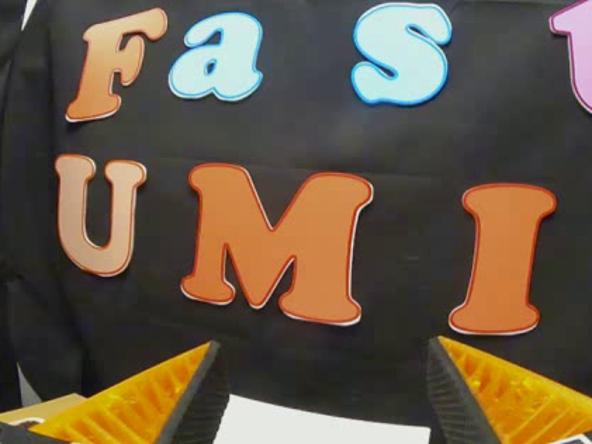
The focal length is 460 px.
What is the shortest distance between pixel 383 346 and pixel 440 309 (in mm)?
123

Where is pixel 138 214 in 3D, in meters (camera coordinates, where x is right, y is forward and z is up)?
(-0.332, 0.914, 0.009)

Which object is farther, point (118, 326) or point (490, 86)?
point (118, 326)

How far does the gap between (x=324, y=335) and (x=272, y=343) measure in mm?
102

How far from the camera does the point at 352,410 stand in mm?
769

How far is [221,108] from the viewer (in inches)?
34.19

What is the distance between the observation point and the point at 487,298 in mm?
705

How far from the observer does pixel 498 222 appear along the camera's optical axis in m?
0.704

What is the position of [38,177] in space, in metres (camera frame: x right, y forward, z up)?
(-0.674, 1.040, 0.102)

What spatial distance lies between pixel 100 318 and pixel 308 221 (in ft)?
1.868

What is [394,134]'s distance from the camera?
30.00 inches

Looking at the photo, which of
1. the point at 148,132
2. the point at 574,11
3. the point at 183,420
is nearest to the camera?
the point at 183,420

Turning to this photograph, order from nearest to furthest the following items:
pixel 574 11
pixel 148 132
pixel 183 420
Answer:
pixel 183 420 → pixel 574 11 → pixel 148 132

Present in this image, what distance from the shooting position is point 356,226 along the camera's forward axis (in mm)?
775

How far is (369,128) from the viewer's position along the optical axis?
777 millimetres

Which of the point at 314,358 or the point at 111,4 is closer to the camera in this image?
the point at 314,358

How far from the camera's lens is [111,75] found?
0.953 meters

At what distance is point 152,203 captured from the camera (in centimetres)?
90.5

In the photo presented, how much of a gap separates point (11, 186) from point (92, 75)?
423 millimetres

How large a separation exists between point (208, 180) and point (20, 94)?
0.711 metres

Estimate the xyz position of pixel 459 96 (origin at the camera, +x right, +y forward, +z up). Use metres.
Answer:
(0.290, 0.732, 0.246)

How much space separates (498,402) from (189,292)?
0.806 m
